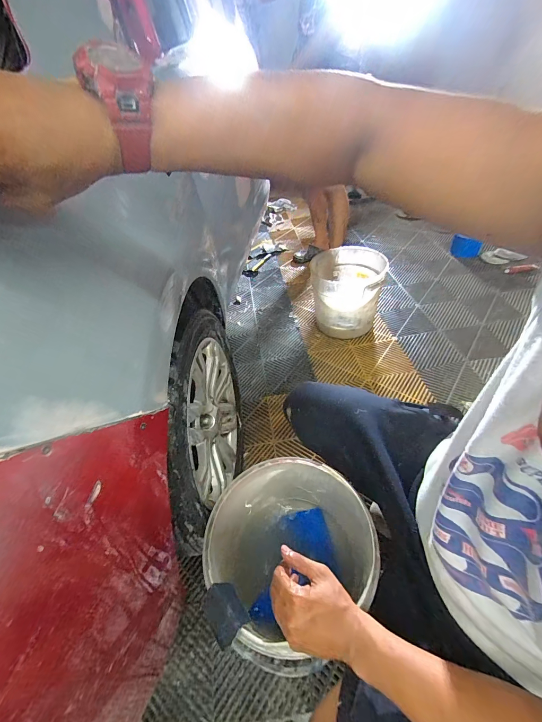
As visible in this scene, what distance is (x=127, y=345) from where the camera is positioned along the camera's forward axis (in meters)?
0.36

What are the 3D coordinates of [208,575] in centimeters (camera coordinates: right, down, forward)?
(-10.1, 35.0, 49.4)

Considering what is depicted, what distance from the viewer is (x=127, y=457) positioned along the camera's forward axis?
33.8 cm

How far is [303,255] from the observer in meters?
1.92

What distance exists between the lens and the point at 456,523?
35.1 centimetres

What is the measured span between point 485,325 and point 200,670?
146.7 centimetres

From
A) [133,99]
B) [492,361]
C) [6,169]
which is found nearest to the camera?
[6,169]

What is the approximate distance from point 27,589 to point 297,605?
12.23 inches

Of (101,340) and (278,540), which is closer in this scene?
(101,340)

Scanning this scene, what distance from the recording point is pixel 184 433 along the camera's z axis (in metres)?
0.53

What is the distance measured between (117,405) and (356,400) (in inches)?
19.38

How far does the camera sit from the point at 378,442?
585mm

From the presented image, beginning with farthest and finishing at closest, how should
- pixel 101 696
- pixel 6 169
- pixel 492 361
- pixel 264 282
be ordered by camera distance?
pixel 264 282 → pixel 492 361 → pixel 101 696 → pixel 6 169

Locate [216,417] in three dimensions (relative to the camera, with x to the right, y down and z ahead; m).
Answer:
(-0.134, 0.139, 0.746)

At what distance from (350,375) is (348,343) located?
19.4 cm

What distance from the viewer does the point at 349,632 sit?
386mm

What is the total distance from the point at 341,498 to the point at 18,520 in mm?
539

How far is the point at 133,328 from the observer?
1.244 ft

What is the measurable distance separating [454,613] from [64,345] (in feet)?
1.90

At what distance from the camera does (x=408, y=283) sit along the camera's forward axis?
5.423 feet

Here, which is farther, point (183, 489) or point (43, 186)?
point (183, 489)

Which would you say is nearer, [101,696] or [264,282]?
[101,696]

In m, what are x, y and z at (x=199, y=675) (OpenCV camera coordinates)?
(-0.151, 0.662, 0.640)
